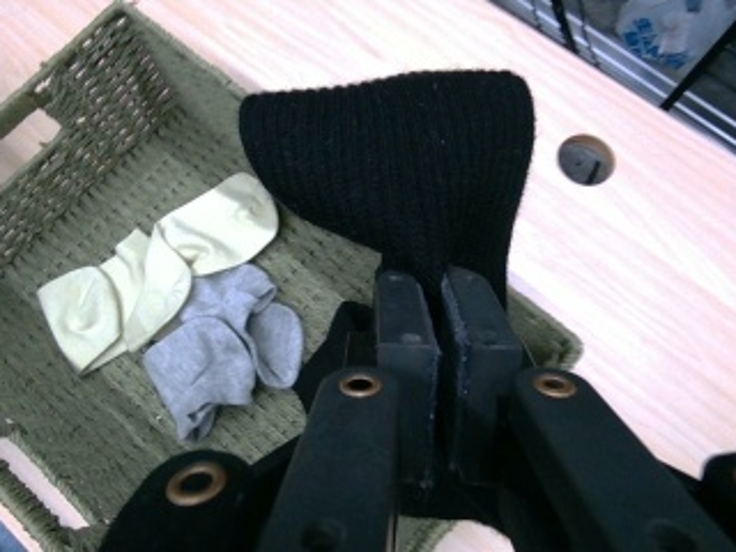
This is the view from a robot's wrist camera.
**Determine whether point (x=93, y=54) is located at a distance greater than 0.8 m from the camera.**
no

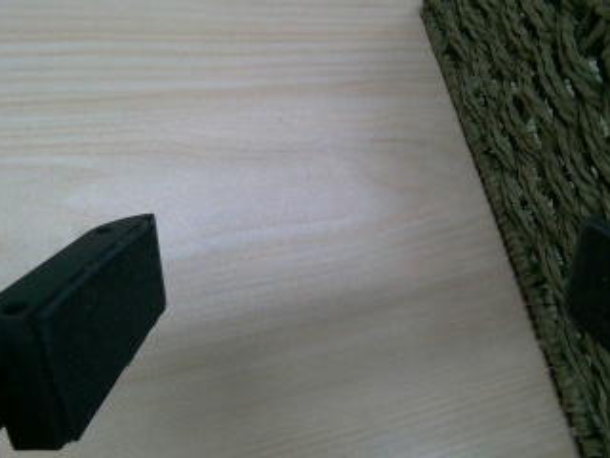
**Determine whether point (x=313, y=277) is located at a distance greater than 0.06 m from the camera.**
yes

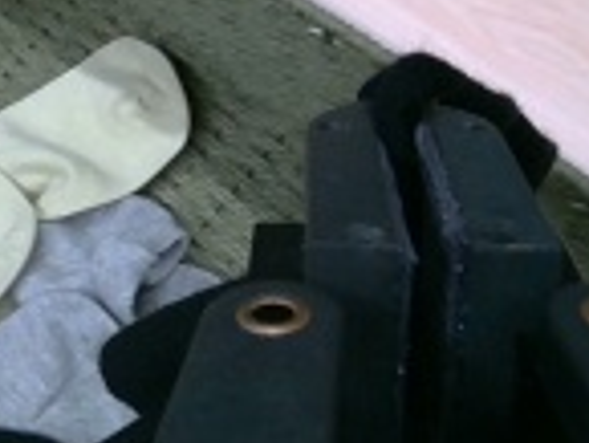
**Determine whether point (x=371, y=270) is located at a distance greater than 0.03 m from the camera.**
yes

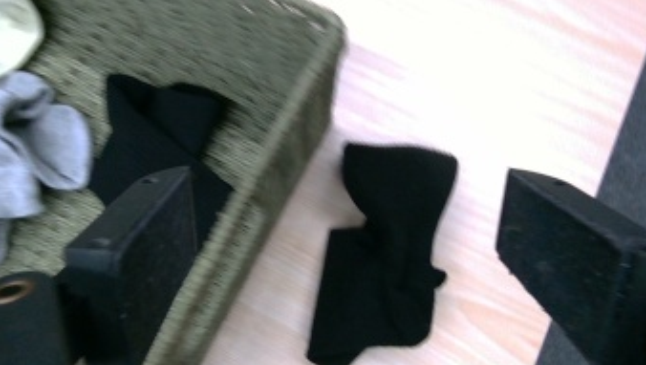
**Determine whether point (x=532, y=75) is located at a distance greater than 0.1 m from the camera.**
yes

